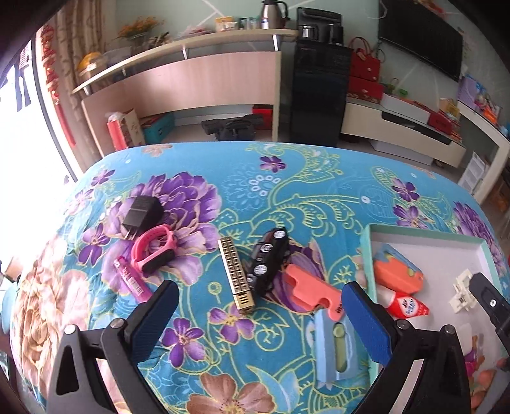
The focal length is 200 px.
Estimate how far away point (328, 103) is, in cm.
96.2
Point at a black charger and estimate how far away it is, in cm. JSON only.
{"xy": [140, 213], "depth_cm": 22.0}
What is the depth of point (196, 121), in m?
1.451
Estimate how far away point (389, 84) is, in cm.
97.7
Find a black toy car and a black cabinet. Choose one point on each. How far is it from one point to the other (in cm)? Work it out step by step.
Black toy car: pixel (269, 260), depth ~ 17.9 cm
Black cabinet: pixel (319, 96), depth ~ 93.8 cm
Gap in the image plane ~ 86.8 cm
Depth gap = 93.8 - 17.9 = 75.9 cm
Distance = sqrt(gap in the image plane**2 + depth gap**2) = sqrt(86.8**2 + 75.9**2) = 115.3 cm
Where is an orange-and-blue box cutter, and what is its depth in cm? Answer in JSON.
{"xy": [334, 347], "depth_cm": 13.5}
